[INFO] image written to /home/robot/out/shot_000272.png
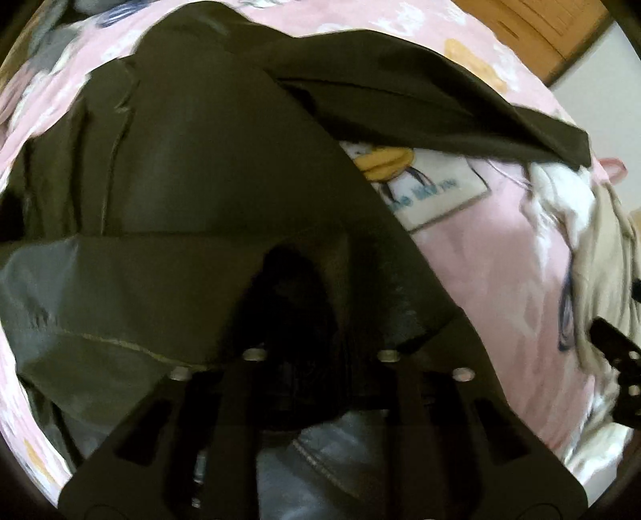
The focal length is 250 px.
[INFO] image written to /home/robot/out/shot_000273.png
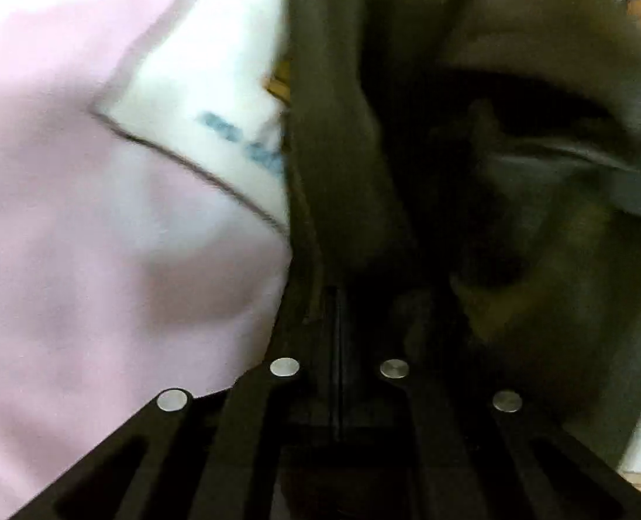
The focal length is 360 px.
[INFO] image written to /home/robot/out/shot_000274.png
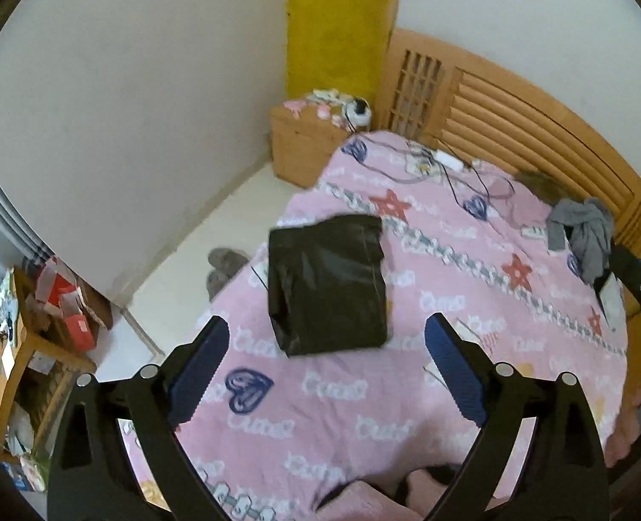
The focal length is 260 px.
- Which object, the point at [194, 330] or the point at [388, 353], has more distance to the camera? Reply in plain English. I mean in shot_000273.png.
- Measured from the camera, the farther of the point at [194, 330] and the point at [388, 353] is the point at [194, 330].
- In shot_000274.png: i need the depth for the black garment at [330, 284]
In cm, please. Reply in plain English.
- The estimated depth of the black garment at [330, 284] from the camera is 66.2 centimeters.
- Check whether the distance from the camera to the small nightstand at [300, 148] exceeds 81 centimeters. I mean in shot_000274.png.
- yes
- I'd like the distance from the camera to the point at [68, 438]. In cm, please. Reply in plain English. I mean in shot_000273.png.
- Measured from the camera, the point at [68, 438] is 10.4 centimeters away.
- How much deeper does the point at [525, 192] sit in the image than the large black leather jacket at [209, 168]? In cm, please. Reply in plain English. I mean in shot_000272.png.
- Seen from the camera, the point at [525, 192] lies further off than the large black leather jacket at [209, 168] by about 6.6 centimeters.
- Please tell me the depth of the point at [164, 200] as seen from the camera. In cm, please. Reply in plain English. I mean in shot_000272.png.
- The camera depth at the point at [164, 200] is 18.4 centimeters.
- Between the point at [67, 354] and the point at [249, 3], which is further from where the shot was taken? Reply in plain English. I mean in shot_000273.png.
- Of the point at [249, 3] and the point at [67, 354], the one with the larger depth is the point at [249, 3].
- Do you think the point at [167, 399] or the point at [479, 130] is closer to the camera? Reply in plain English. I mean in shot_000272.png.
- Between the point at [167, 399] and the point at [479, 130], the one that comes first in depth is the point at [167, 399].
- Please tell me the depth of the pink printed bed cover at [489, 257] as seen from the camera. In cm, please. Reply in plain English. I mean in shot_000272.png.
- Judging by eye, the pink printed bed cover at [489, 257] is 23.3 centimeters from the camera.
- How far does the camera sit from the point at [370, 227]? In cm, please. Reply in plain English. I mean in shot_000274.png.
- The range from the camera to the point at [370, 227] is 75.4 centimeters.
